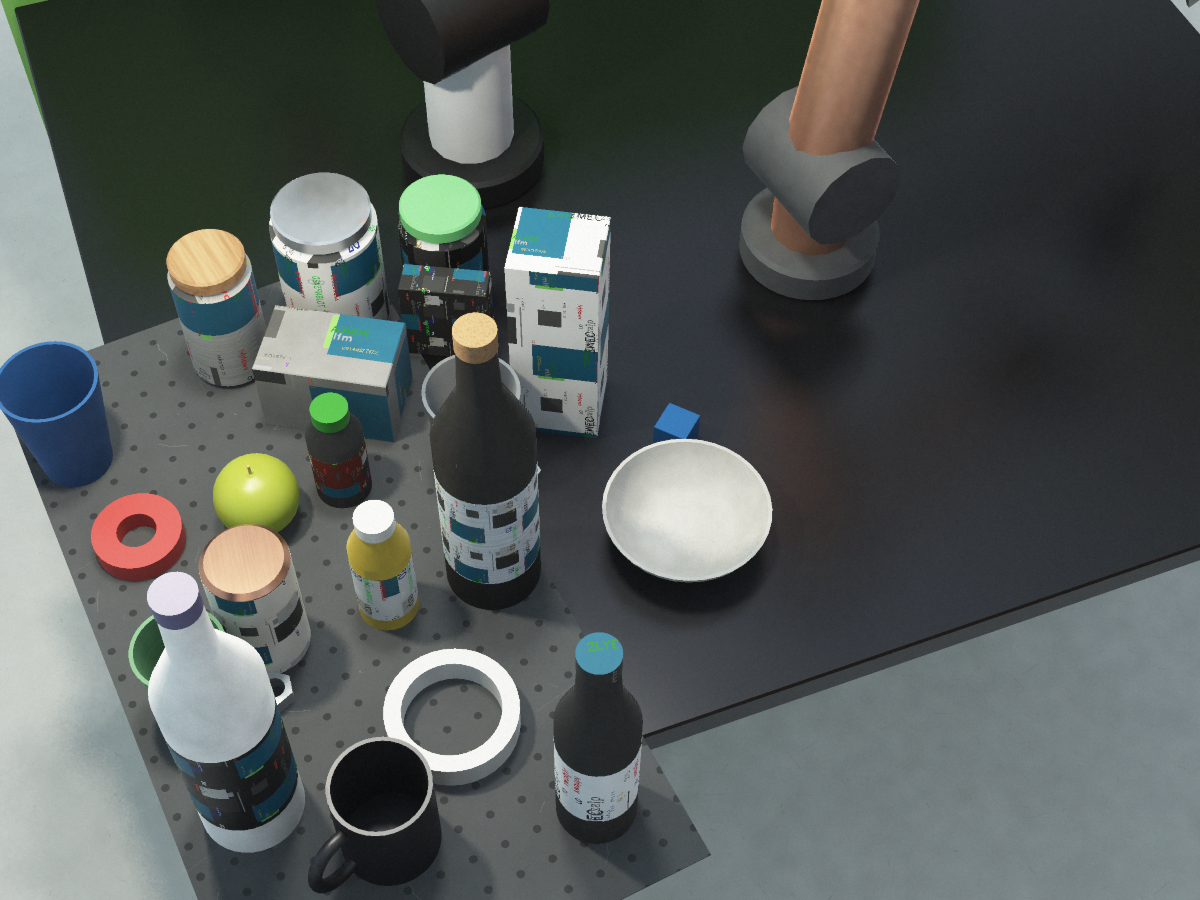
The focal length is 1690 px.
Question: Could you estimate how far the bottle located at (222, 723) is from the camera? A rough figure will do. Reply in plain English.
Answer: The range from the camera to the bottle located at (222, 723) is 1.1 m.

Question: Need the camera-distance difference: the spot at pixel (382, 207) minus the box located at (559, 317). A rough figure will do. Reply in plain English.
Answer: Measured from the camera, the spot at pixel (382, 207) sits behind the box located at (559, 317) by 0.3 m.

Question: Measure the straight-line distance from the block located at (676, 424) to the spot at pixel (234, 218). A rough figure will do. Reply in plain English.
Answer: The distance of the block located at (676, 424) from the spot at pixel (234, 218) is about 0.5 m.

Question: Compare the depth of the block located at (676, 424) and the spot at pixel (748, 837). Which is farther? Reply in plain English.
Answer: Of the block located at (676, 424) and the spot at pixel (748, 837), the one sitting further away is the spot at pixel (748, 837).

